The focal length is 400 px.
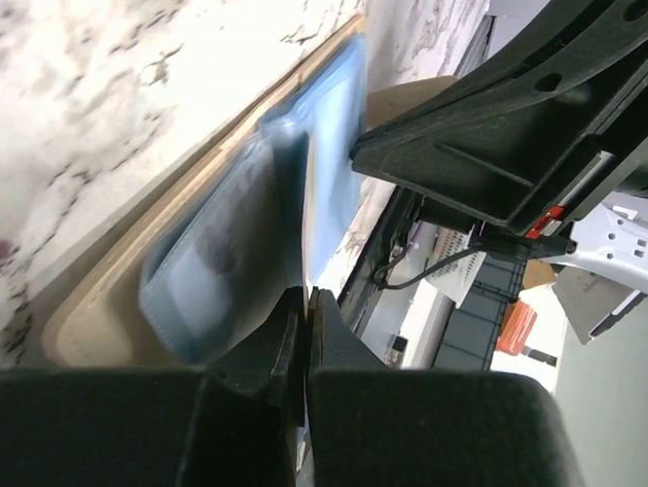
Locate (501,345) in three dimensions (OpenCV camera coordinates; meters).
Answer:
(1.063, 0.610, 2.387)

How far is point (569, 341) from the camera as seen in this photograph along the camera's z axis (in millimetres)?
2635

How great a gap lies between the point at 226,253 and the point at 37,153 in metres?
0.054

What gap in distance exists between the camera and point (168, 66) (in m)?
0.085

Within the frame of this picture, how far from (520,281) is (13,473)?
2850 mm

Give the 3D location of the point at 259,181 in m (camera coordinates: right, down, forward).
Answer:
(-0.019, -0.018, 0.121)

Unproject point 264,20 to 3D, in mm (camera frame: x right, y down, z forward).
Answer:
(-16, -60, 109)

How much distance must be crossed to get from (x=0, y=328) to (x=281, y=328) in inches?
2.19

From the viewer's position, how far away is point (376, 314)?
0.488 metres

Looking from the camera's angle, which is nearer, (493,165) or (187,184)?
(187,184)

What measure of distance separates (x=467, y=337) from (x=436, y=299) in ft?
0.972

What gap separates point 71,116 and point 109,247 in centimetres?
2.8

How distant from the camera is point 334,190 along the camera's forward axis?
0.171m

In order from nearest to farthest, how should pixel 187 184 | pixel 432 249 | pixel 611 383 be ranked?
pixel 187 184 → pixel 432 249 → pixel 611 383

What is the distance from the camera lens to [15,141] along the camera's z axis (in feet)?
0.206

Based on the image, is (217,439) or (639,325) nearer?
(217,439)

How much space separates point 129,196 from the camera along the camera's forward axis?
0.086 m

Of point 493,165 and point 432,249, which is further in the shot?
point 432,249

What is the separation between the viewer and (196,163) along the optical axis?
0.100 meters

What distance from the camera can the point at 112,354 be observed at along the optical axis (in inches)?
3.45

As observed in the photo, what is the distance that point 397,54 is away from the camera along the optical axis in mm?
228

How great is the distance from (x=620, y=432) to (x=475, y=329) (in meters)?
1.061

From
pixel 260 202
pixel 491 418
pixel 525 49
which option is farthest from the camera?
pixel 525 49
